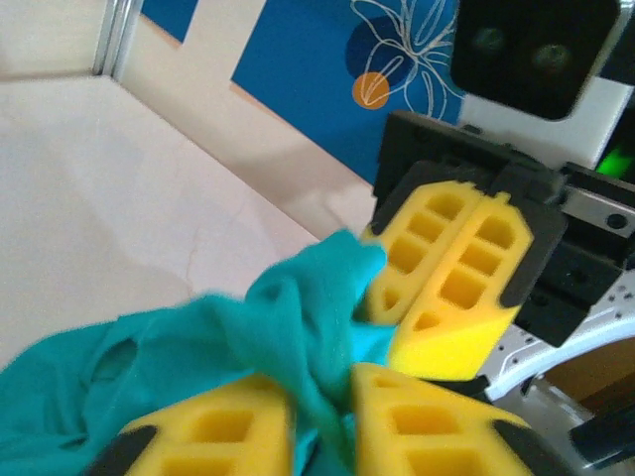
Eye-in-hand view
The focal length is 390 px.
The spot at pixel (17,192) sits 457 mm from the camera.
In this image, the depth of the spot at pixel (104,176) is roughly 553 mm.
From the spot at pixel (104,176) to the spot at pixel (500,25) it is 568 mm.
